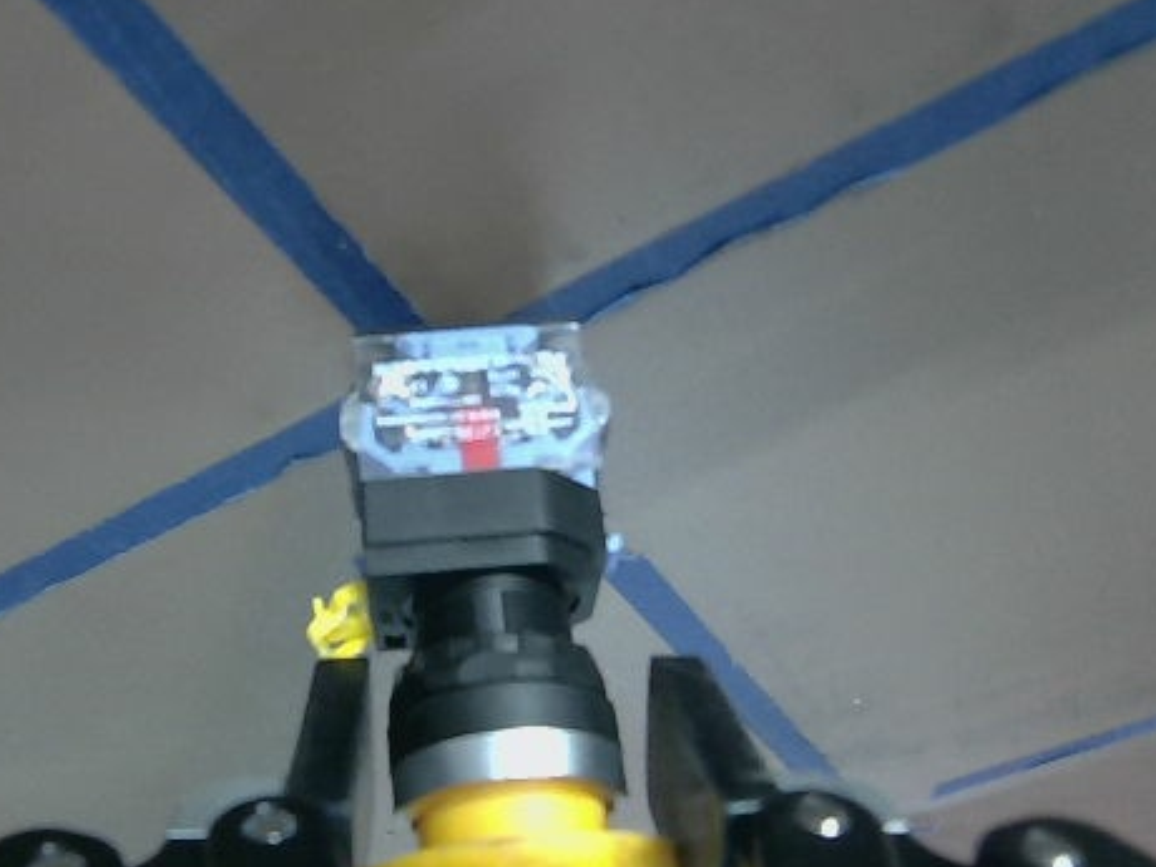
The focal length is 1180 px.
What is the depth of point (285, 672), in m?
0.259
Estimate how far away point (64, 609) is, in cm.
23.3
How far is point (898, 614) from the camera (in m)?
0.265
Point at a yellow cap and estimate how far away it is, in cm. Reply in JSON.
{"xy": [521, 858], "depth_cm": 13.1}
